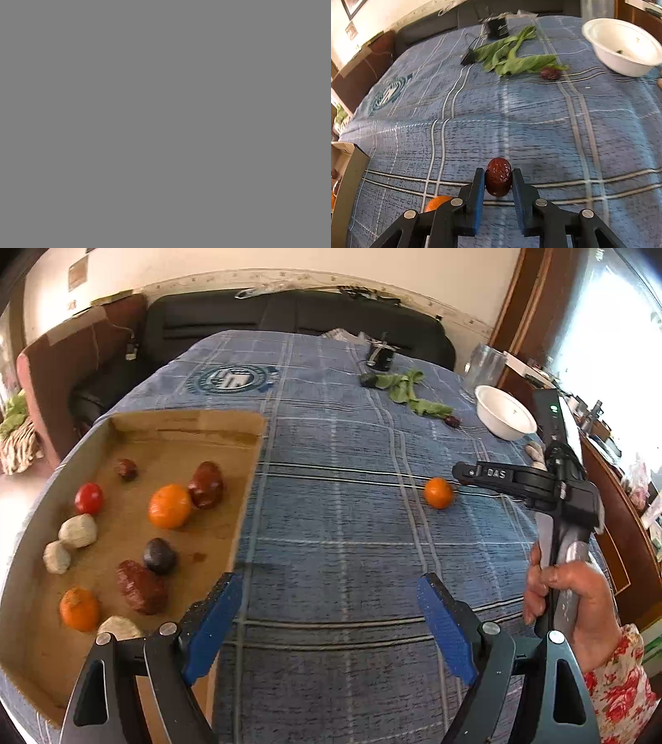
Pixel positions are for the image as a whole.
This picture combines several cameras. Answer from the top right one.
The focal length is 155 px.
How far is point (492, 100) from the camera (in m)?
0.183
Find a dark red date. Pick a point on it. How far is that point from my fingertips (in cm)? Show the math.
Where the fingertips would meet: at (497, 175), depth ~ 12.9 cm
Dark red date: at (499, 176), depth ~ 11.1 cm
Forward = object depth - fingertip depth = 11.1 - 12.9 = -1.8 cm
Right of the fingertips ~ 0.1 cm
Down from the fingertips ~ -0.4 cm
Straight-line distance = sqrt(forward**2 + right**2 + down**2) = sqrt((-1.8)**2 + 0.1**2 + (-0.4)**2) = 1.8 cm
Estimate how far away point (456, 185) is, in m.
0.138
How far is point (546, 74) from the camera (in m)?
0.188
